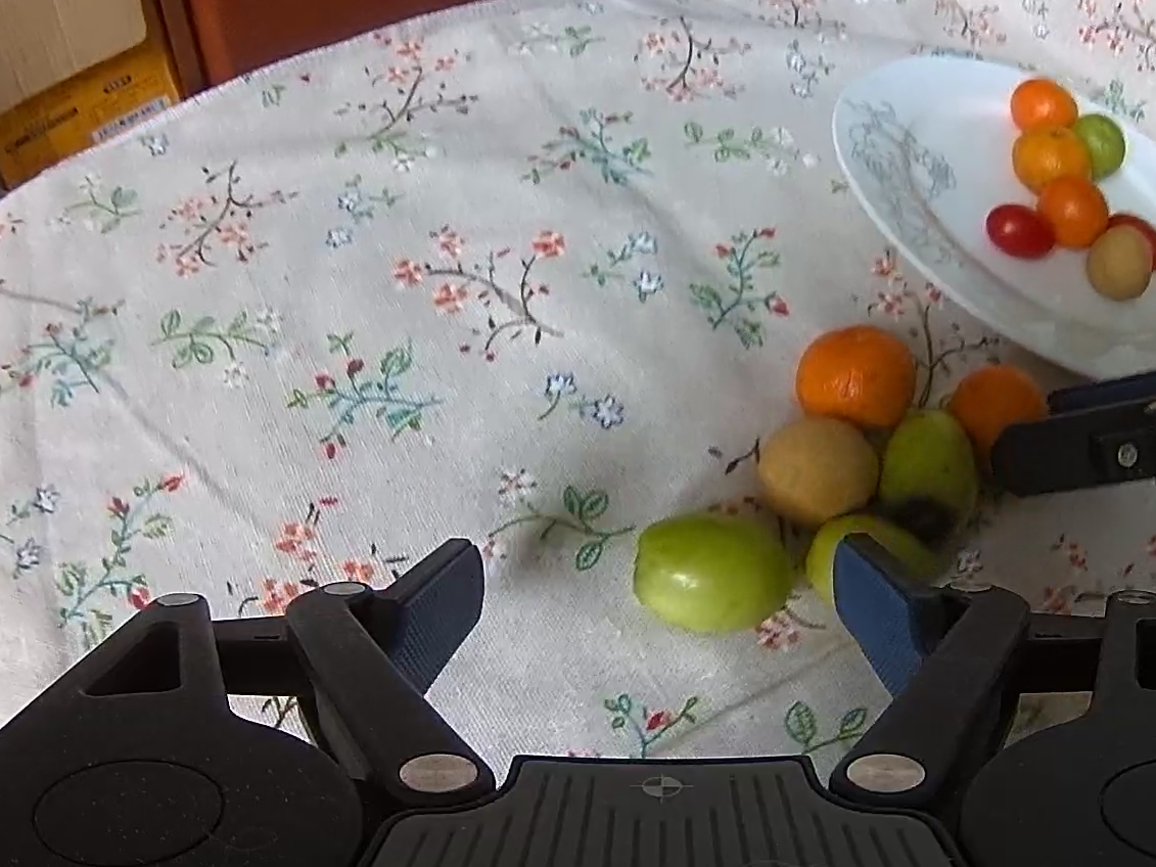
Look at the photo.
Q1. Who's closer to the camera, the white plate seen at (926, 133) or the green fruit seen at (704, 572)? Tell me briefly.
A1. The green fruit, I think.

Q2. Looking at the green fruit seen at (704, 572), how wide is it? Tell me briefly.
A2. Maybe 1.4 inches.

